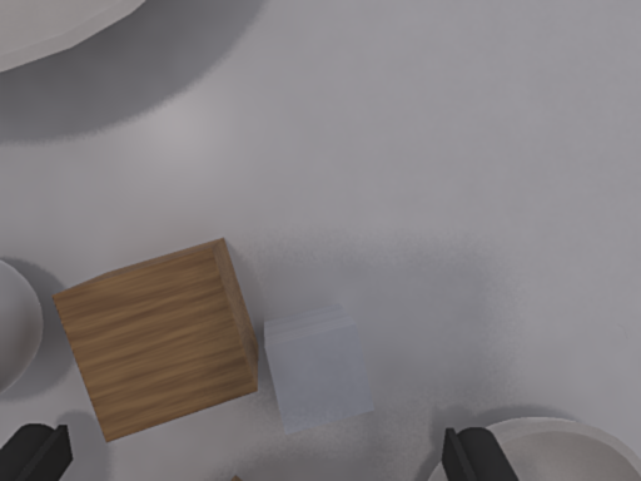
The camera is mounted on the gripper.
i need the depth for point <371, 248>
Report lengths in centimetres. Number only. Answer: 14
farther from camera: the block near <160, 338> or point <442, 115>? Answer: point <442, 115>
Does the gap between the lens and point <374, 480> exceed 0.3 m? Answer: no
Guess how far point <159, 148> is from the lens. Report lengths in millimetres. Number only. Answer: 127
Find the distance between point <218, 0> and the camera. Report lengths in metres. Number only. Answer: 0.13
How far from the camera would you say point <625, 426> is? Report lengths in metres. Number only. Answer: 0.16
